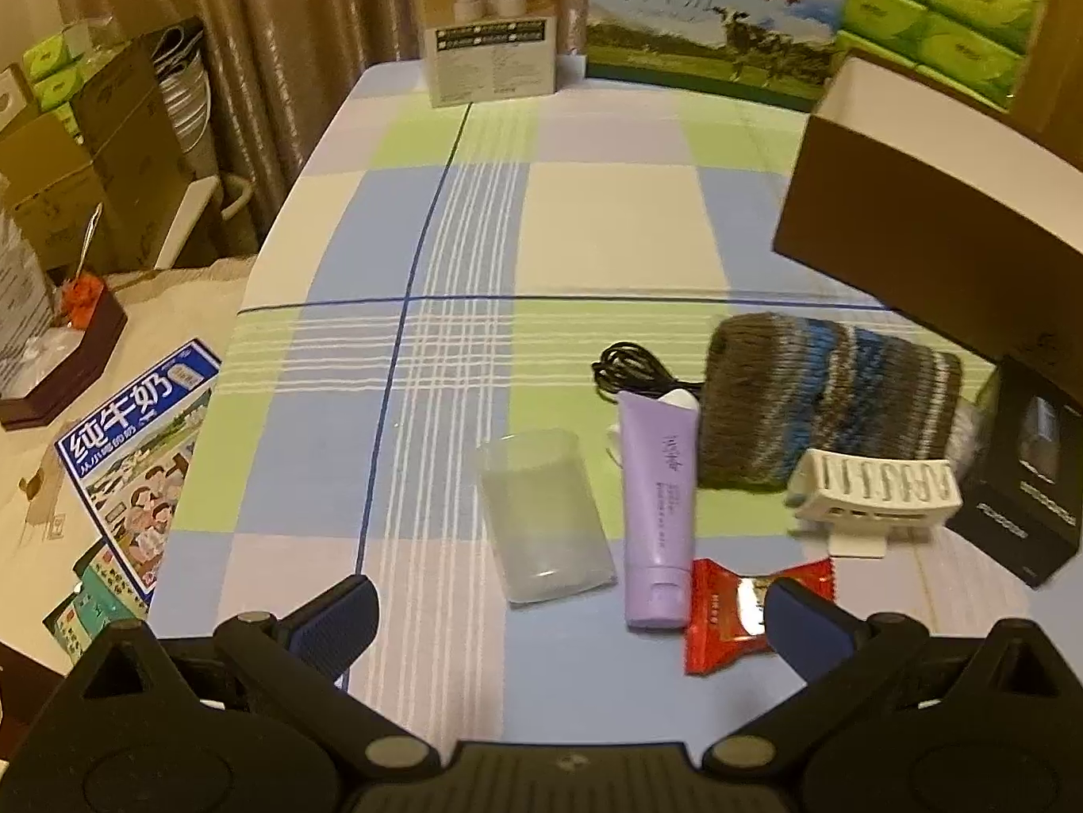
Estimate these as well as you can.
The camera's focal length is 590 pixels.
### Would the red candy at pixel column 726, row 627 survive a crop that discards the left half of the image?
Yes

### Suppose someone pokes the red candy at pixel column 726, row 627 so it slides right in the picture; does it go away from the centre or toward the centre of the frame?
Away from the centre

